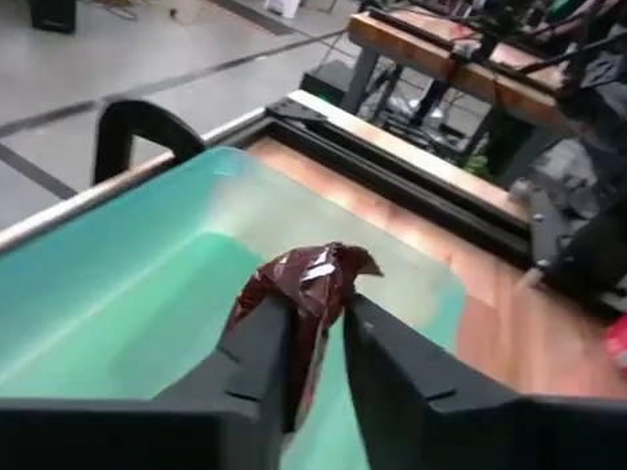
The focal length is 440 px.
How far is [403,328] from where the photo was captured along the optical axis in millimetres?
85

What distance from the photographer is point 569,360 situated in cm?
36.5

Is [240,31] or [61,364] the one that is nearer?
[61,364]

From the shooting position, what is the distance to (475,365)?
0.321 meters

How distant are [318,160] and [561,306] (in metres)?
0.278

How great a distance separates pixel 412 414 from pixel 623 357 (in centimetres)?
39.6

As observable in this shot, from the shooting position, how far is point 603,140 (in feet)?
1.403

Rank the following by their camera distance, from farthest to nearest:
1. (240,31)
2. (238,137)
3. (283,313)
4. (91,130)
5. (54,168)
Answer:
(240,31)
(91,130)
(54,168)
(238,137)
(283,313)

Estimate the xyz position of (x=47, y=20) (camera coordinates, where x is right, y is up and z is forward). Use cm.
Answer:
(-166.3, 134.1, 258.9)

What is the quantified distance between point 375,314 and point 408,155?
51.3cm

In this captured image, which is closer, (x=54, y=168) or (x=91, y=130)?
(x=54, y=168)

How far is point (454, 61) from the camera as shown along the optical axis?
4.461 ft

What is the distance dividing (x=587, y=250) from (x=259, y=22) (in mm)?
4543

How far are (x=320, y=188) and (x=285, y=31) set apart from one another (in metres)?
4.440

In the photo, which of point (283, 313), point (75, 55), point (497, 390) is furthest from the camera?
point (75, 55)

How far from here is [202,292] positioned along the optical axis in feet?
0.913

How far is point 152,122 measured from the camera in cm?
35.0

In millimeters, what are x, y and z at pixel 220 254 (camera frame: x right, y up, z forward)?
(-67, -14, 309)

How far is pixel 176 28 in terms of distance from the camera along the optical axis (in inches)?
132.89

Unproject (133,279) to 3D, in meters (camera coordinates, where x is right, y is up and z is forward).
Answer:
(-0.109, -0.027, 0.256)

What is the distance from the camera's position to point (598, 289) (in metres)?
0.431

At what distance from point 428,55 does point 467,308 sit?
3.904ft
